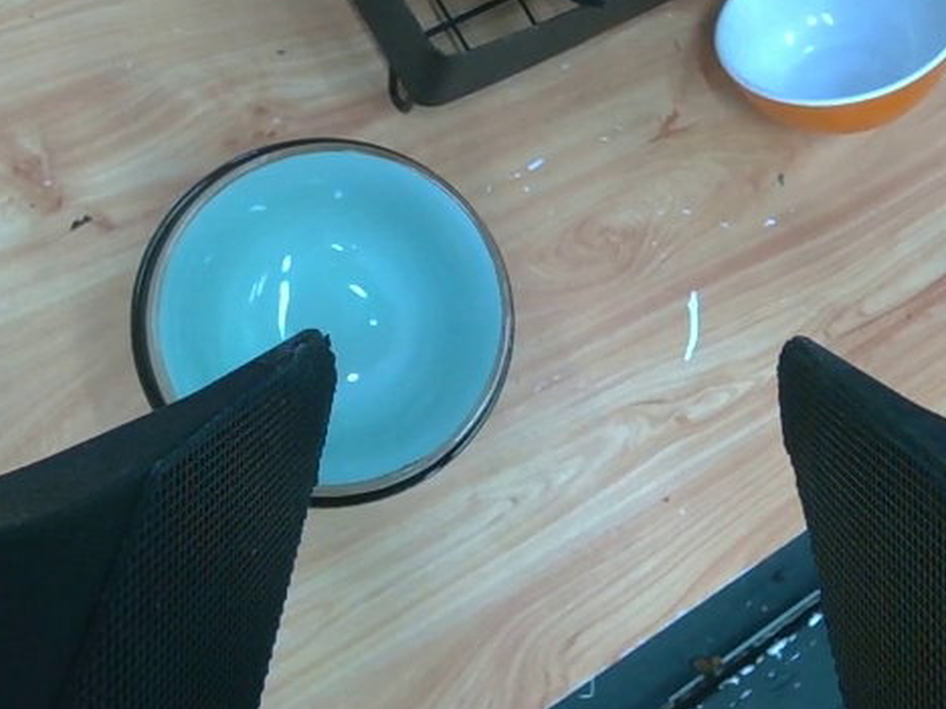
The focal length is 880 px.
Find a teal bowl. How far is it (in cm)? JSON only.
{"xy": [324, 239], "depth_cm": 32.6}
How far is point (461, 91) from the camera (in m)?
0.369
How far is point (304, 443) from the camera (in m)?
0.131
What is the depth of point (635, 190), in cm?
42.6
